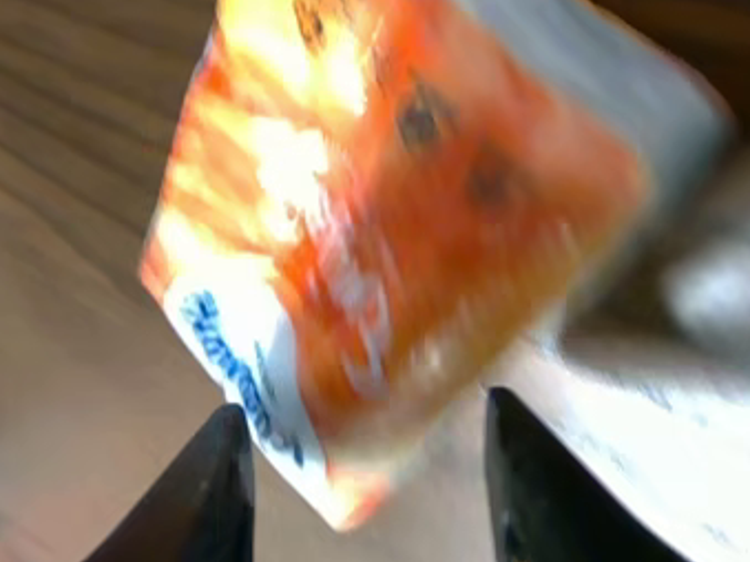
Q1. Measure the sideways offset of the packet located at <445, 131> from the jaws. [inches] Answer in a sentence.
A1. Seen from the wrist camera, the packet located at <445, 131> is offset from the fingertips by 0.4 inches right.

Q2. wrist cam says up or down from the gripper's centerline for the packet located at <445, 131>? Answer in a sentence.
A2. In image space, the end effector points at the packet located at <445, 131> after moving up.

